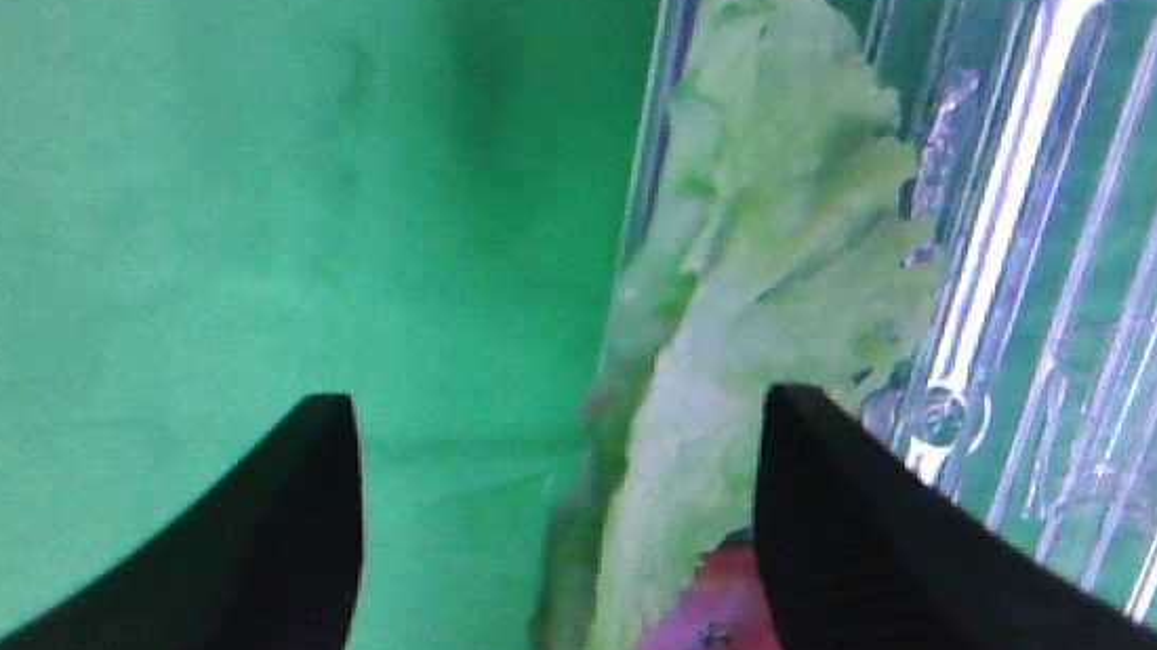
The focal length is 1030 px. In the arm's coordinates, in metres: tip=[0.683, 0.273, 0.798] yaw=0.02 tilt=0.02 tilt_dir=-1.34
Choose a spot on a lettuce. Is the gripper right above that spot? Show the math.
Lettuce: at (764, 278)
Where the gripper would land: (546, 236)
Offset right in the picture ≈ 0.036 m
Offset up in the picture ≈ 0.000 m
Picture right, in the arm's axes = (cos(yaw), sin(yaw)) = (cos(0.02), sin(0.02)) = (1.000, 0.020)
Picture up, in the arm's axes = (-sin(yaw), cos(yaw)) = (-0.020, 1.000)
Move = offset right × picture right + offset up × picture up = 0.036 × (1.000, 0.020) + 0.000 × (-0.020, 1.000) = (0.036, 0.001) m
Target = tip + move = (0.683, 0.273) + (0.036, 0.001) = (0.719, 0.274) m
Length of the move = √(0.036² + 0.001²) = 0.036 m
Lined up (within 0.02 m)? 0.036 ≥ 0.02, so no
